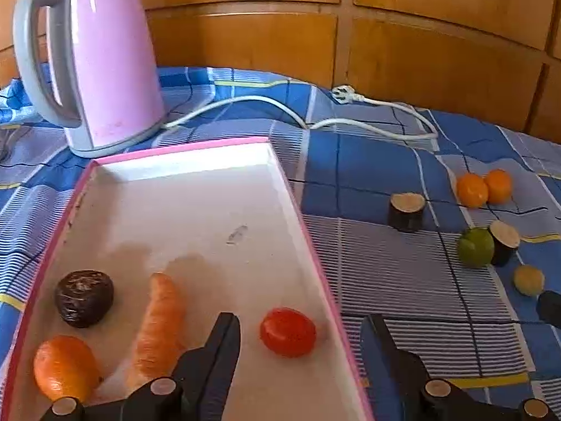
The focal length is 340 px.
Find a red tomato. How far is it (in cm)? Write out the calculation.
Pixel: (288, 332)
Opposite edges: (262, 320), (315, 347)
Span in the image = sqrt((315 - 262)^2 + (347 - 320)^2) = 59 px
Physical span ≈ 3.2 cm
Depth = focal length * physical span / span in the image = 340 * 3.2 / 59 = 18.4 cm
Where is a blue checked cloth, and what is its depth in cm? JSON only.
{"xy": [413, 289], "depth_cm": 23.4}
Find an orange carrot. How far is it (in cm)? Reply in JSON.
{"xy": [158, 328], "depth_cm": 16.6}
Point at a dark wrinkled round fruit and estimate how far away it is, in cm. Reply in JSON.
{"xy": [84, 298], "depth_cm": 18.0}
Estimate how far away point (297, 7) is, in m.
0.45
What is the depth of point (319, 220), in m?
0.29
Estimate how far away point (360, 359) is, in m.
0.19
